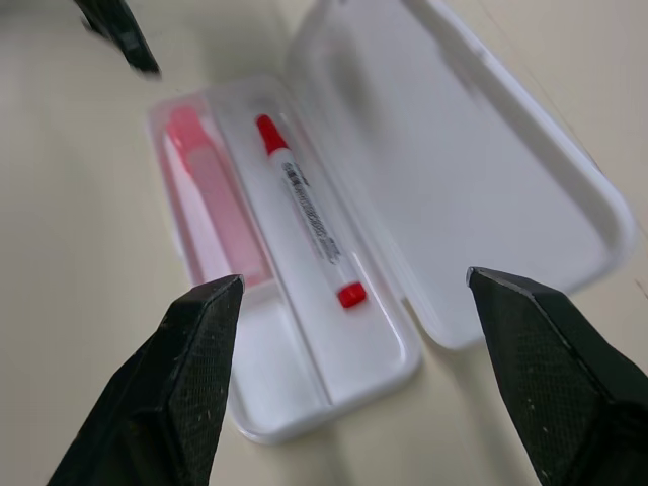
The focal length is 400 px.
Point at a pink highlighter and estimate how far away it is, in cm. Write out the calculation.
Pixel: (194, 146)
Endpoints: (203, 202), (235, 188)
Span in pixels = sqrt((235 - 203)^2 + (202 - 188)^2) = 35 px
Real span: about 2.0 cm
Depth = focal length * real span / span in pixels = 400 * 2.0 / 35 = 22.9 cm
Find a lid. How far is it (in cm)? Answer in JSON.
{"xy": [460, 174], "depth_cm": 16.4}
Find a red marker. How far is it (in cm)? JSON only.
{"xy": [338, 268], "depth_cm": 19.8}
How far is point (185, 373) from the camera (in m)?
0.07
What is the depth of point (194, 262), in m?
0.21
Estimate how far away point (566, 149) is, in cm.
13.0
